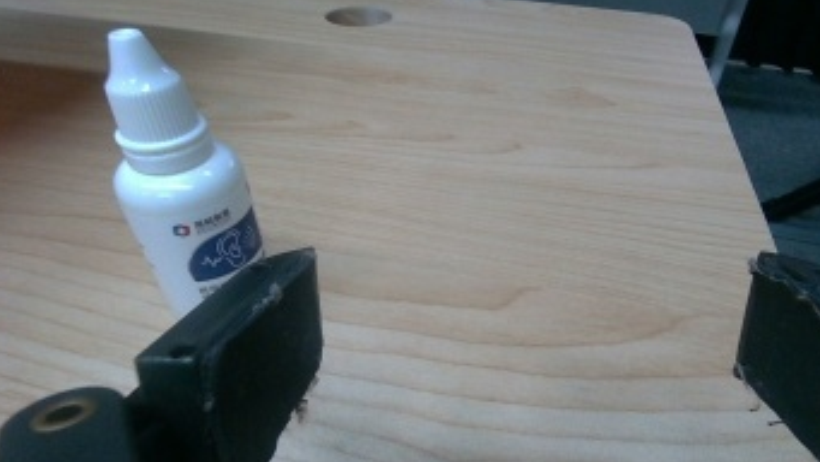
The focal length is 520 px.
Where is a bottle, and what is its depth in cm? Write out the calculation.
Location: (183, 203)
Opposite edges: (116, 189), (215, 139)
Size in pixels = √((215 − 116)² + (189 − 139)²) = 111 px
True size ≈ 2.6 cm
Depth = focal length × true size / size in pixels = 520 × 2.6 / 111 = 12.2 cm
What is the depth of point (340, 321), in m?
0.163
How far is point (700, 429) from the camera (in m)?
0.142
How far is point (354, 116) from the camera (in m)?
0.269
